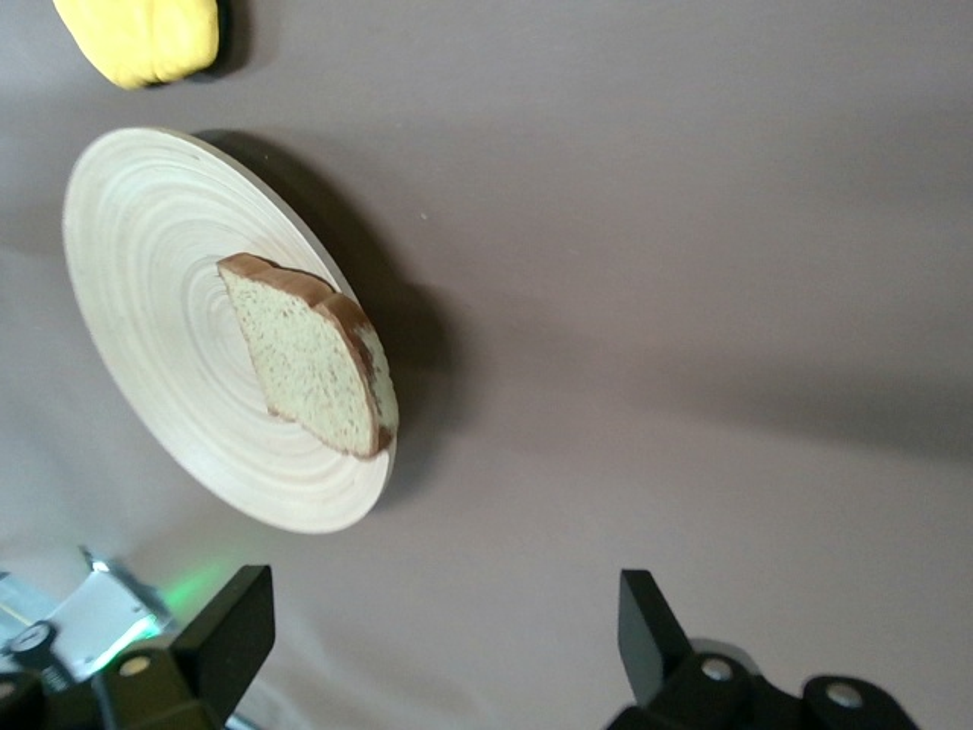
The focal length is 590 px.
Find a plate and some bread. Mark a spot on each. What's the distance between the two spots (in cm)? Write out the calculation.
Plate: pixel (160, 204), depth ≈ 36.3 cm
Bread: pixel (312, 341), depth ≈ 31.5 cm
Difference across the image ≈ 14.1 cm
Depth difference = 36.3 - 31.5 = 4.8 cm
Straight-line distance = √(difference across the image² + depth difference²) = √(14.1² + 4.8²) = 14.9 cm
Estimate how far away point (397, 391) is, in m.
0.380
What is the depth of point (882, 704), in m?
0.093
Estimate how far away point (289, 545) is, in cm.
54.4
